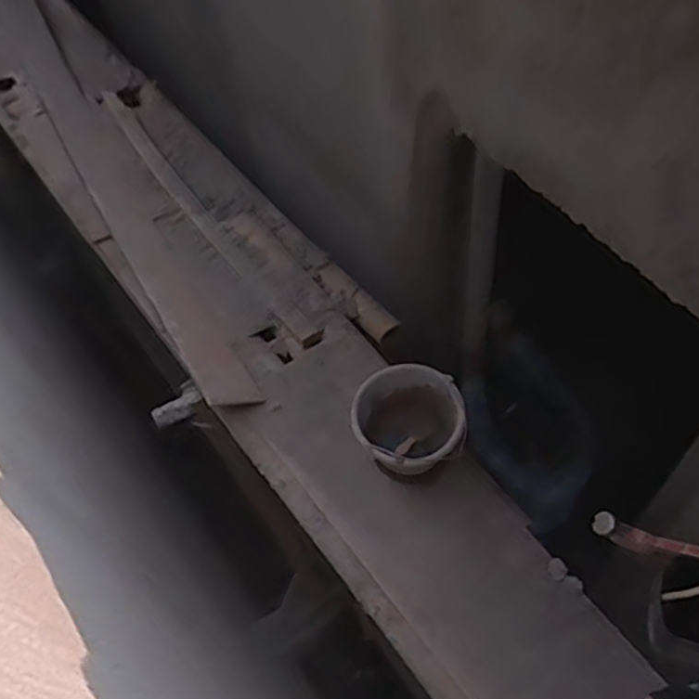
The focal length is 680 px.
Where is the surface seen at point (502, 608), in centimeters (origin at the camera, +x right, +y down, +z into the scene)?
(30.5, 51.5, 128.0)

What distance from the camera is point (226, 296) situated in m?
1.87

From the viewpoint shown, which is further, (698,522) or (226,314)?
(226,314)

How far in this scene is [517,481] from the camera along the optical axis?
217.2 centimetres

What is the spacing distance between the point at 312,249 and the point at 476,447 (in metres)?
0.83

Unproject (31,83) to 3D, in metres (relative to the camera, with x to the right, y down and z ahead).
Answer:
(-0.923, -0.768, 2.173)

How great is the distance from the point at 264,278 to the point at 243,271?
0.219ft

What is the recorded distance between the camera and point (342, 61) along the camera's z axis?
1.66 metres

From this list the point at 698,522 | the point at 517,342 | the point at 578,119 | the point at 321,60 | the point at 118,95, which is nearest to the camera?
the point at 578,119

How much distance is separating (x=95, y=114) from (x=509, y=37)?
1.38m

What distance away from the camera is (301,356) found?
5.456 ft

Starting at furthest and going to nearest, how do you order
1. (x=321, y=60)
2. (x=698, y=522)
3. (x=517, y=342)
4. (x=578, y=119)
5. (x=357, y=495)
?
(x=517, y=342) → (x=321, y=60) → (x=357, y=495) → (x=698, y=522) → (x=578, y=119)

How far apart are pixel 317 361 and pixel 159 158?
85.7cm

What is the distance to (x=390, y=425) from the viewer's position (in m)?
1.50

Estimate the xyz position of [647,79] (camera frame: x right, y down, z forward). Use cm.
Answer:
(38.5, -34.4, 87.9)

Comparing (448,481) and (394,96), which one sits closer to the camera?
(448,481)

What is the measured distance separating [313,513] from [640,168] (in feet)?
3.09

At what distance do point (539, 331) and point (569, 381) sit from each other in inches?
8.01

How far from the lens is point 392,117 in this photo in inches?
64.59

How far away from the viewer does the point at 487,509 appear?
1393 mm

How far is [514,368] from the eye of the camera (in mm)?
2072

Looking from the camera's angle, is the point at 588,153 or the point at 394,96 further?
the point at 394,96

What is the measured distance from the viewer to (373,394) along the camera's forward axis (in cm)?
150.5
